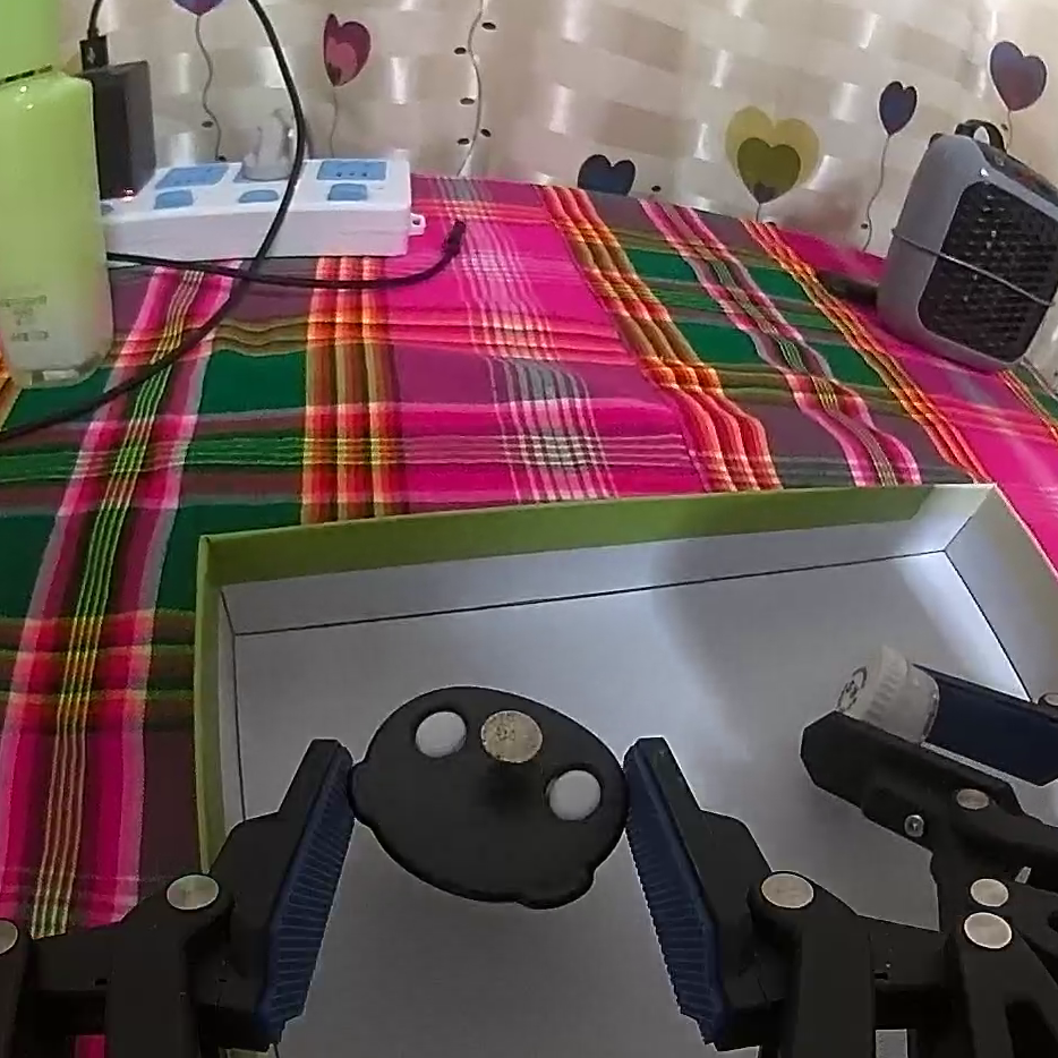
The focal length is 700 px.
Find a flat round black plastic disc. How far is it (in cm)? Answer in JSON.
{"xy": [494, 810], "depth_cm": 10.4}
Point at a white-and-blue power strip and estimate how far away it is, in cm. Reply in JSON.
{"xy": [262, 207], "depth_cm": 26.4}
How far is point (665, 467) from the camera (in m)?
0.22
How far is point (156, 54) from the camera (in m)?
0.31
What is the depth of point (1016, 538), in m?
0.18
